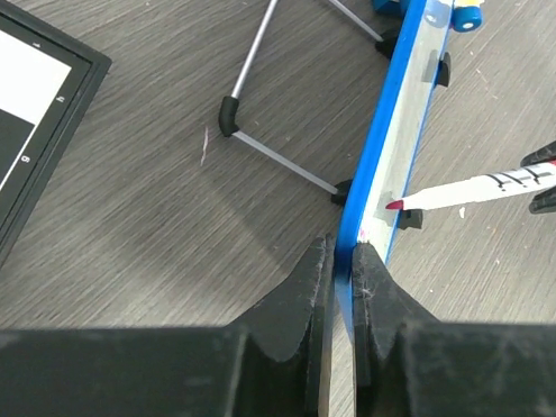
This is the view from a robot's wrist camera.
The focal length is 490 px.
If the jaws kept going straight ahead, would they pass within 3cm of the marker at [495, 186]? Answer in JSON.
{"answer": false}
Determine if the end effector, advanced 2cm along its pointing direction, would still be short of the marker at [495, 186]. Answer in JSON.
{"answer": true}
